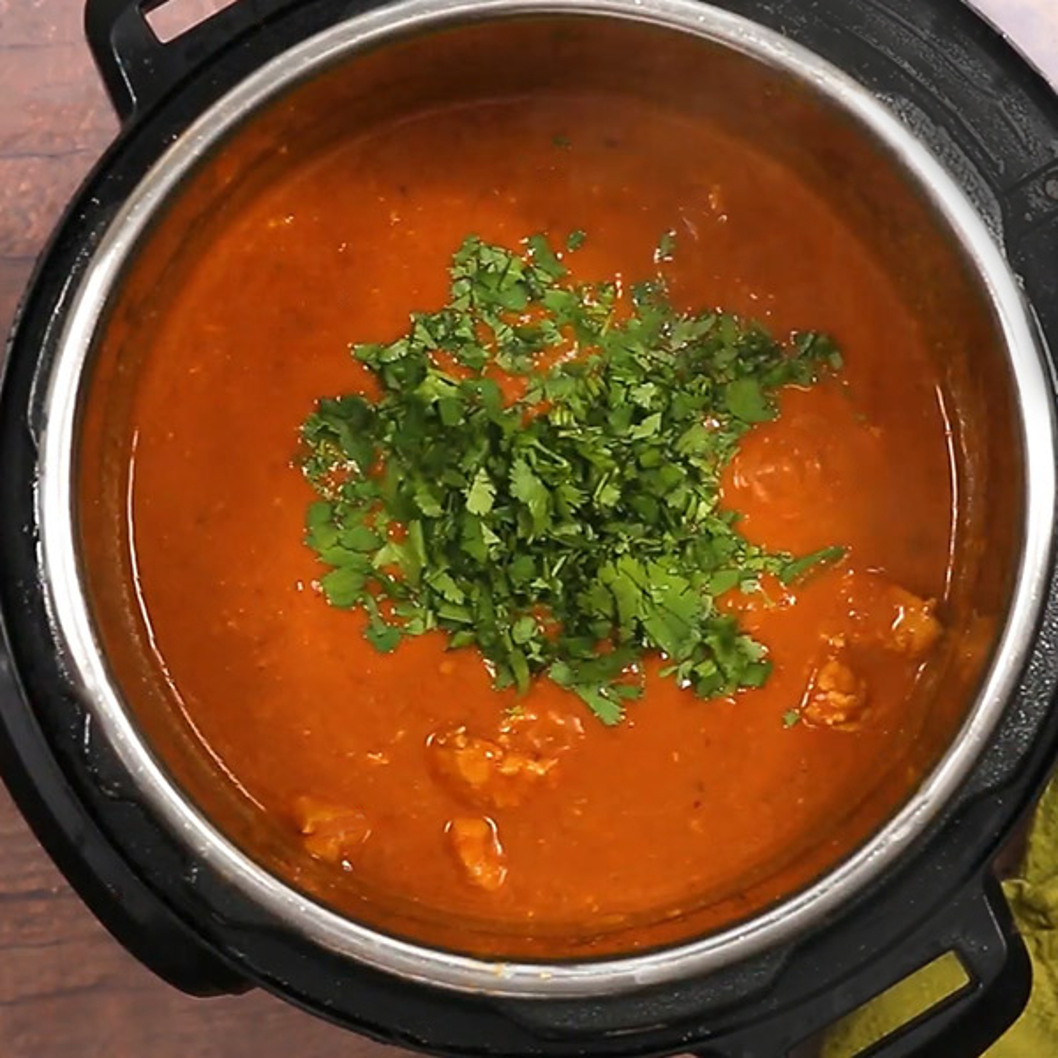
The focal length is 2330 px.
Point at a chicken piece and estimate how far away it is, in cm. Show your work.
Position in the image: (487, 769)
Endpoints: (431, 752), (536, 783)
Size in pixels = √((536 - 431)² + (783 - 752)²) = 109 px
Real size ≈ 2.5 cm
Depth = focal length · real size / size in pixels = 2330 · 2.5 / 109 = 53.4 cm
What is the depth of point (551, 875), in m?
0.540
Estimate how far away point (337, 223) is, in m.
0.553
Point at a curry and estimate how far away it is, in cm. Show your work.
Position in the image: (466, 711)
Endpoints: (240, 203), (833, 852)
Size in pixels = √((833 - 240)² + (852 - 203)²) = 879 px
Real size ≈ 20.6 cm
Depth = focal length · real size / size in pixels = 2330 · 20.6 / 879 = 54.6 cm
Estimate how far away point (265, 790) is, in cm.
54.5
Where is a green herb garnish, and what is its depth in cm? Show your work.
Position in the image: (556, 482)
Endpoints: (307, 450), (836, 551)
Size in pixels = √((836 - 307)² + (551 - 450)²) = 539 px
Real size ≈ 12.4 cm
Depth = focal length · real size / size in pixels = 2330 · 12.4 / 539 = 53.6 cm
